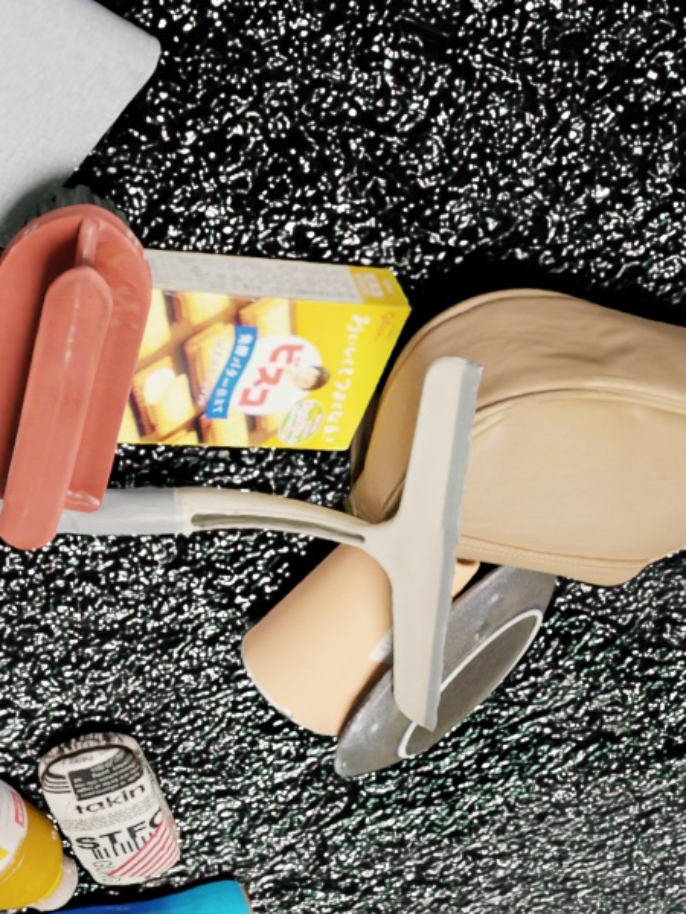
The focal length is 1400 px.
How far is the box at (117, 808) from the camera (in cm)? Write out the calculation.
Edge pixels: (76, 736), (141, 883)
True size ≈ 10.0 cm
Size in the image = √((141 - 76)² + (883 - 736)²) = 161 px
Distance = focal length × true size / size in the image = 1400 × 10.0 / 161 = 87.0 cm
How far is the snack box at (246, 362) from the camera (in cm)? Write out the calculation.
Edge pixels: (139, 351), (393, 349)
True size ≈ 11.2 cm
Size in the image = √((393 - 139)² + (351 - 349)²) = 254 px
Distance = focal length × true size / size in the image = 1400 × 11.2 / 254 = 61.7 cm
